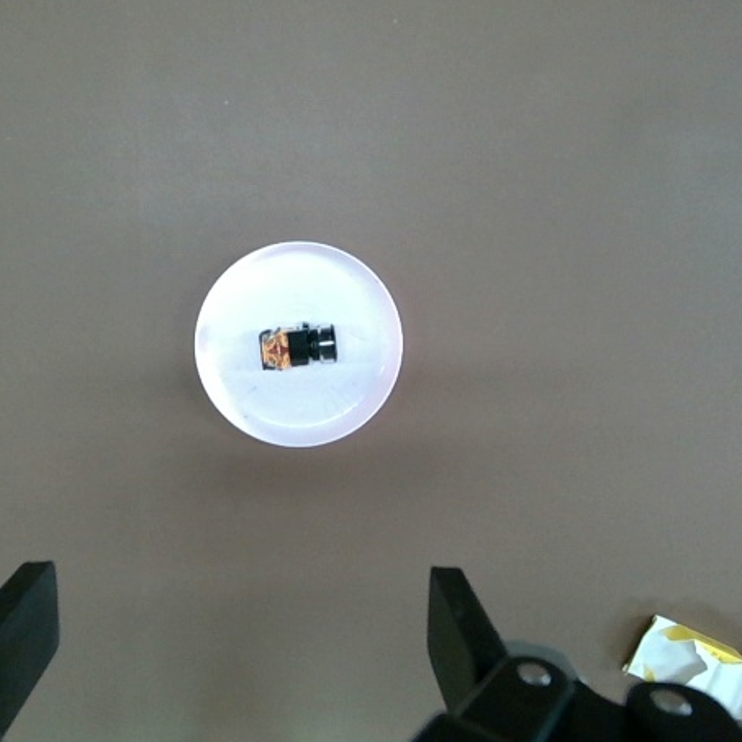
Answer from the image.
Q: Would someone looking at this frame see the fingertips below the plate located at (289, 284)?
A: Yes
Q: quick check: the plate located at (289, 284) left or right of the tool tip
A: Right
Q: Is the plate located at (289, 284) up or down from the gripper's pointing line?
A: Up
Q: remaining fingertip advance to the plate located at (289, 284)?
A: ~419 millimetres
